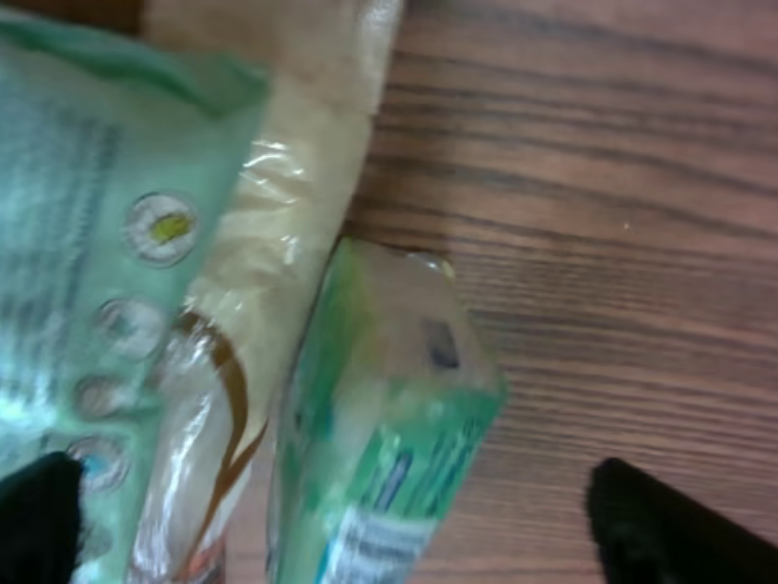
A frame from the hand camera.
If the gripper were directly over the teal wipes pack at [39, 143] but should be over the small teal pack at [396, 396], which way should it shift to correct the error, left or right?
right
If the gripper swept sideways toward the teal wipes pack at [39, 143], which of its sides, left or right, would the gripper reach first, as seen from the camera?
right
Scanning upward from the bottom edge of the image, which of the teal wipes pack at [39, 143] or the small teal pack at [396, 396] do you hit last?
the teal wipes pack
